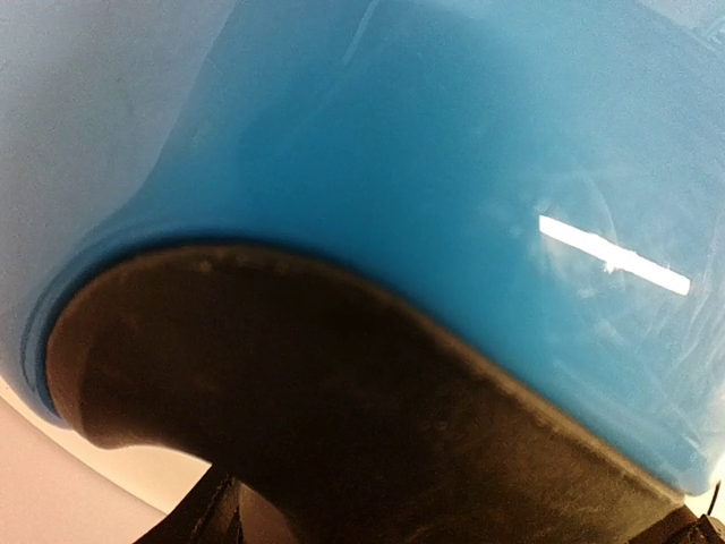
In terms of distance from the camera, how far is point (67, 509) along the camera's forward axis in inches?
10.23

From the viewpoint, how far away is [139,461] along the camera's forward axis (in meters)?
0.30

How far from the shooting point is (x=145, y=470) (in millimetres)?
301

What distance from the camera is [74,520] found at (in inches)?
9.98
